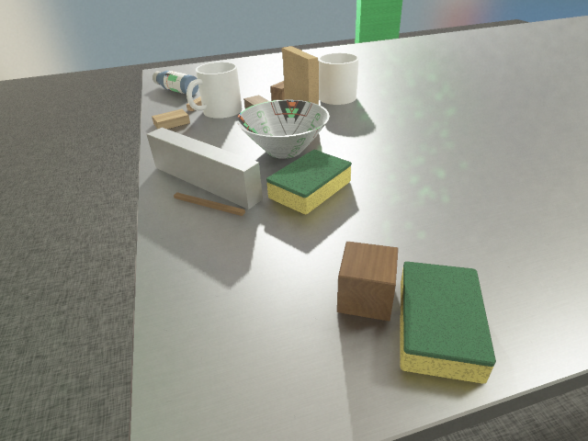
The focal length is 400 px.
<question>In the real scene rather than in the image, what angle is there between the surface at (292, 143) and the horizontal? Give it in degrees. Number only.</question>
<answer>54</answer>
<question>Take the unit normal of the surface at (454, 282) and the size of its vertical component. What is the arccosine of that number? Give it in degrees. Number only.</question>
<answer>0</answer>
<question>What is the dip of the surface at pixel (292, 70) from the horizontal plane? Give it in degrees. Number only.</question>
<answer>90</answer>
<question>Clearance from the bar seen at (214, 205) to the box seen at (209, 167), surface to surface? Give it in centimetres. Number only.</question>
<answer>0.7</answer>
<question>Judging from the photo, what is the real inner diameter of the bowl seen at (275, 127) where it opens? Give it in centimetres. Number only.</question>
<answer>14.4</answer>
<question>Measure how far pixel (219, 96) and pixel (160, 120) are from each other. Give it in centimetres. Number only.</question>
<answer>12.2</answer>
